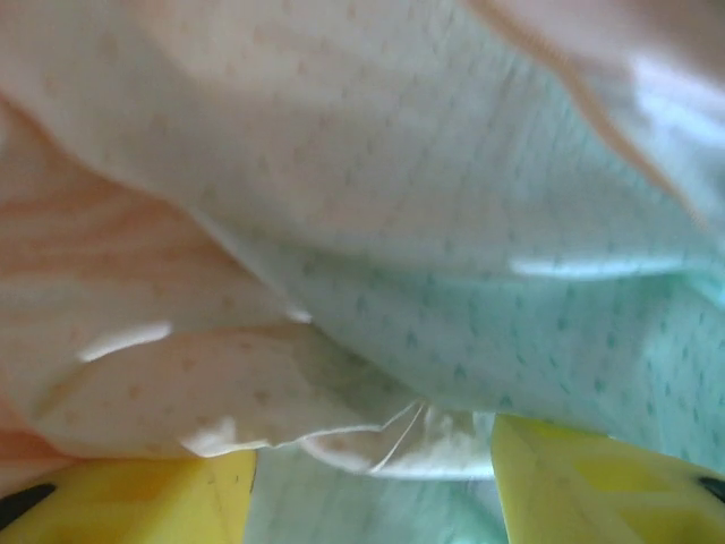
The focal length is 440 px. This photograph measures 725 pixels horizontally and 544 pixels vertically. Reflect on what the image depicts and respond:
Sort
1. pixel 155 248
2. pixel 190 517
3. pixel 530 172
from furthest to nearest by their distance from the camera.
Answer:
1. pixel 530 172
2. pixel 155 248
3. pixel 190 517

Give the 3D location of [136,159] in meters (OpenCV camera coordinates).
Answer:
(-0.044, -0.022, 0.083)

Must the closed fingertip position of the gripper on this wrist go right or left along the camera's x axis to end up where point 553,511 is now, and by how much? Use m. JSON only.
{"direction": "right", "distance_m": 0.024}

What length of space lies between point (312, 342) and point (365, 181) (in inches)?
1.38

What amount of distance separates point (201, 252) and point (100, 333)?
2.2 centimetres

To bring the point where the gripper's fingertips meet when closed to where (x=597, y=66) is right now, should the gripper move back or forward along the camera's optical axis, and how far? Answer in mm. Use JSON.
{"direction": "forward", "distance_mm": 30}

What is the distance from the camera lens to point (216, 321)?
0.269ft

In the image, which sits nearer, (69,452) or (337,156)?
(69,452)

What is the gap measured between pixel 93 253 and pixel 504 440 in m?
0.08

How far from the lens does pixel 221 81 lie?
9.0cm

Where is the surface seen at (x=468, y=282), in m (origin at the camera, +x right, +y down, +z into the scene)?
(0.021, 0.002, 0.093)

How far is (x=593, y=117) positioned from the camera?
0.12m

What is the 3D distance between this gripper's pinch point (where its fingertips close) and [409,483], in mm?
14

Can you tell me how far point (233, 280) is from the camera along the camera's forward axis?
8.3cm

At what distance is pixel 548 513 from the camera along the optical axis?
0.06 m

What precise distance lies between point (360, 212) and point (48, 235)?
0.187 feet

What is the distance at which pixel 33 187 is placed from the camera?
0.08m

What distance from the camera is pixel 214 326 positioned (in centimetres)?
8.2

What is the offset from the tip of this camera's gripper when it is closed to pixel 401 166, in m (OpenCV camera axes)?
(0.006, -0.058, 0.003)

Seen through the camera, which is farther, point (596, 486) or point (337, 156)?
point (337, 156)

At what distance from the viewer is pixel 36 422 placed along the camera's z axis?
2.77 inches

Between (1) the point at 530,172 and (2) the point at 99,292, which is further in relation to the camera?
(1) the point at 530,172

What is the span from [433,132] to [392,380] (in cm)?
5.7

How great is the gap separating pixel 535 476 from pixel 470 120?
0.08 m

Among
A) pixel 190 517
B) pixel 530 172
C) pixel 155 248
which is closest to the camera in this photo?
pixel 190 517

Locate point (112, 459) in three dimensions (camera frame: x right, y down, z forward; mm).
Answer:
(-41, 30, 71)

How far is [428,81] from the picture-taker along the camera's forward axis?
0.11m
